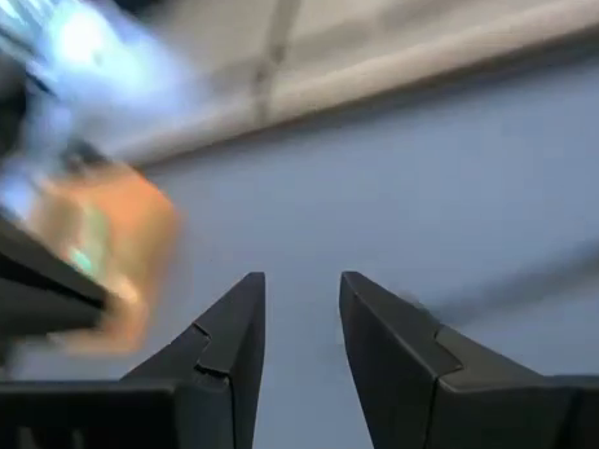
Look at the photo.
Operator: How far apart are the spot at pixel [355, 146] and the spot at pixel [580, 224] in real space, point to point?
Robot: They're about 17.2 centimeters apart.
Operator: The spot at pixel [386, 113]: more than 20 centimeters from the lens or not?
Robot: yes
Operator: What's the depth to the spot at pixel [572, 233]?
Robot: Looks like 23.2 centimeters.
